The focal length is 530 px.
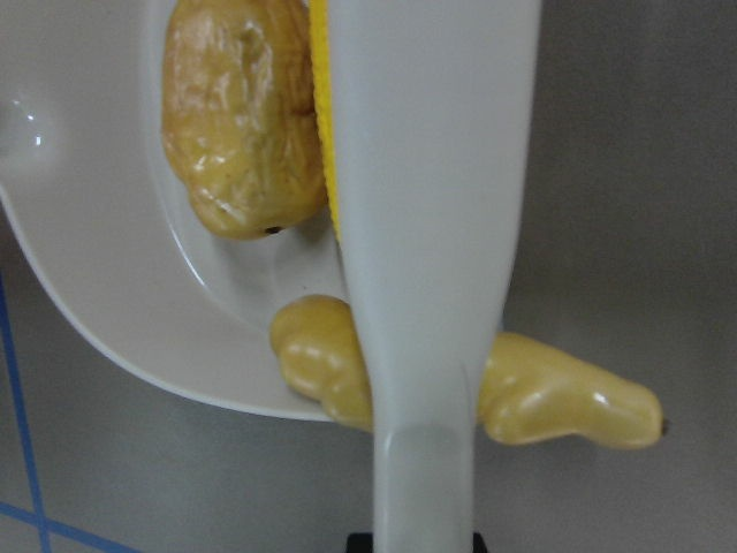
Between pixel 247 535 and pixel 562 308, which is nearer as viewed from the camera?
pixel 562 308

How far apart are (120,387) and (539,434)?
240mm

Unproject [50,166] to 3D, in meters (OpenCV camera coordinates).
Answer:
(-0.128, -0.043, 0.213)

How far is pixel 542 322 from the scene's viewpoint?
0.20m

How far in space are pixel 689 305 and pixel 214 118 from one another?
0.549 ft

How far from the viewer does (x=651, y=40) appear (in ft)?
0.54

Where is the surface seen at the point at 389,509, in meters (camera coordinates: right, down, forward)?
(0.004, 0.049, 0.112)

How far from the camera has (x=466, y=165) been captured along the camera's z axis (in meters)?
0.10

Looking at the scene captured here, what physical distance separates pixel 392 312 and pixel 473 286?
1.7cm

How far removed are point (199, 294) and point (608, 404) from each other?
18.0 cm

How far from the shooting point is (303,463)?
255 mm

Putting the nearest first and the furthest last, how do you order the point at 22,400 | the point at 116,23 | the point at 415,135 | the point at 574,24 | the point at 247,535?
1. the point at 415,135
2. the point at 574,24
3. the point at 116,23
4. the point at 247,535
5. the point at 22,400

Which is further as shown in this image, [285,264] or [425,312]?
[285,264]

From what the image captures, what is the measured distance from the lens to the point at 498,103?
10.2 cm

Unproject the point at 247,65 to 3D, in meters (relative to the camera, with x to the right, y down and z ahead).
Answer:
(-0.038, -0.065, 0.165)

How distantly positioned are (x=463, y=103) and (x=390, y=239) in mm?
29

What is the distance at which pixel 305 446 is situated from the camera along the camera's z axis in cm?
25.2

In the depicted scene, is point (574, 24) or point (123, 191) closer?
point (574, 24)

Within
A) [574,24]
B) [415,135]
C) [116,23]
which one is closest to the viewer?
[415,135]

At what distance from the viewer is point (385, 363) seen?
0.365ft

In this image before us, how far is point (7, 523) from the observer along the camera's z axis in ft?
1.24

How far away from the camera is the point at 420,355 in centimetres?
11.0

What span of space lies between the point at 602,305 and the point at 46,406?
323 millimetres
